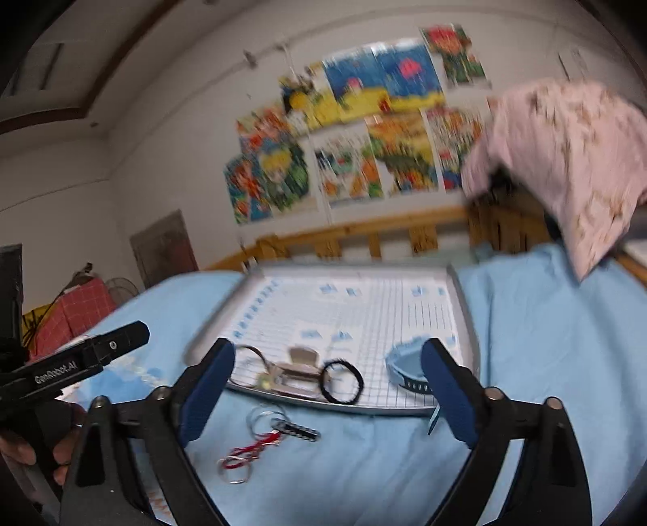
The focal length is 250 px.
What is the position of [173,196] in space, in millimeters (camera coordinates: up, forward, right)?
(538, 1453, -1068)

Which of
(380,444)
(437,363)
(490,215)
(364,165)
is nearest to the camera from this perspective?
(437,363)

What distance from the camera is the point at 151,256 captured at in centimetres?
176.9

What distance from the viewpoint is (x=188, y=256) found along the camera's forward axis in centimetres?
158.5

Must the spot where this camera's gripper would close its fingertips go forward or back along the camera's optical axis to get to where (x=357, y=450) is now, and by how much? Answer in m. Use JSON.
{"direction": "forward", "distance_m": 0.048}

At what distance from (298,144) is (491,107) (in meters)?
0.940

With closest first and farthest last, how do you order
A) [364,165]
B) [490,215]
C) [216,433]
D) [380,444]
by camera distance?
[380,444], [216,433], [490,215], [364,165]

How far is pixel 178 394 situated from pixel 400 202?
1104 mm

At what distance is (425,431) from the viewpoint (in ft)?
0.563

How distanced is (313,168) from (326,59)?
58.5cm

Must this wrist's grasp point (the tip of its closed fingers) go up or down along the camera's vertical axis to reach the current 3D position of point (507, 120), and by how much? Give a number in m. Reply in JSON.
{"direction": "up", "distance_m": 0.371}

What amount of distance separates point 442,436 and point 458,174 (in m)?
1.050

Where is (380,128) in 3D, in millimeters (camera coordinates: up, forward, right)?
(639, 944, 239)

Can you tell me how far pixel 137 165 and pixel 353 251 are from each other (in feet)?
6.259

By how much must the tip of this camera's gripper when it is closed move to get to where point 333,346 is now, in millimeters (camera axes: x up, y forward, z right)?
(-54, 171, 8)

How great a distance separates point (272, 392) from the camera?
0.227 m

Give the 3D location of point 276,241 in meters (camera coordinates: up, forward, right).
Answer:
(0.164, 1.249, -0.249)

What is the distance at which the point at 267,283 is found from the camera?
1.470 feet

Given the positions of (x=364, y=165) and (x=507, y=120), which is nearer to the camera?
(x=507, y=120)

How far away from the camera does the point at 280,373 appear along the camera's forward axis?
0.245 meters

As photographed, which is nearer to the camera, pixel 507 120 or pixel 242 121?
pixel 507 120

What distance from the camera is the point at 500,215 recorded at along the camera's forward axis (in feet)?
2.374

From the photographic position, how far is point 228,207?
1330 millimetres

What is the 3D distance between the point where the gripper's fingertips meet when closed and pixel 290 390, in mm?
129

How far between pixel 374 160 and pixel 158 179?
5.029ft

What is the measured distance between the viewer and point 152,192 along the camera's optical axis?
4.976ft
